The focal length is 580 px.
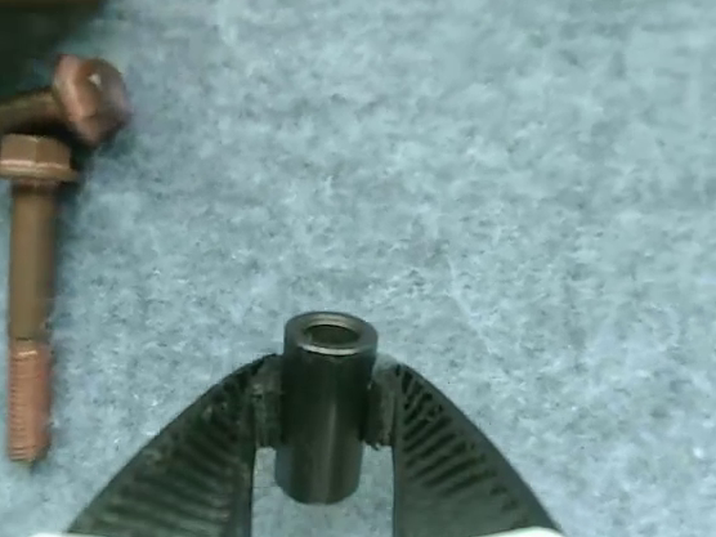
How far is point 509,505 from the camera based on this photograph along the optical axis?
0.276 ft

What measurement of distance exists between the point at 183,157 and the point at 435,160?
6.1 centimetres

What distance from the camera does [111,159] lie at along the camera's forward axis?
5.51 inches

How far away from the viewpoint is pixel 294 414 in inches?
4.48

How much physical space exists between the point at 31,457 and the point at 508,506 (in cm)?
11.1

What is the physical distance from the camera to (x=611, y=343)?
0.141 metres

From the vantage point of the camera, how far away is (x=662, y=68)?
13.9 cm

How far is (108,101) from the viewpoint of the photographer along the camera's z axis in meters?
0.130

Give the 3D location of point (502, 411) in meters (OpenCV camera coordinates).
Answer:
(0.035, 0.035, 0.141)

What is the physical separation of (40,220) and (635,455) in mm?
150

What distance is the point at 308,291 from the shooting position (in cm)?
14.0

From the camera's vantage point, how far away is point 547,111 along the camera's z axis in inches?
5.48

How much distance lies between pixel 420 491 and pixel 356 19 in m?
0.107

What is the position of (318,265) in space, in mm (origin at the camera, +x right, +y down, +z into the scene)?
(-9, -1, 140)

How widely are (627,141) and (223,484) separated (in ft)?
0.386

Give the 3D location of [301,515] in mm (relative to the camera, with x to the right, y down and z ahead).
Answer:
(-14, 60, 142)

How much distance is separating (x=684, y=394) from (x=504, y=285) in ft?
0.166

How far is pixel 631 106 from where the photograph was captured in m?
0.139
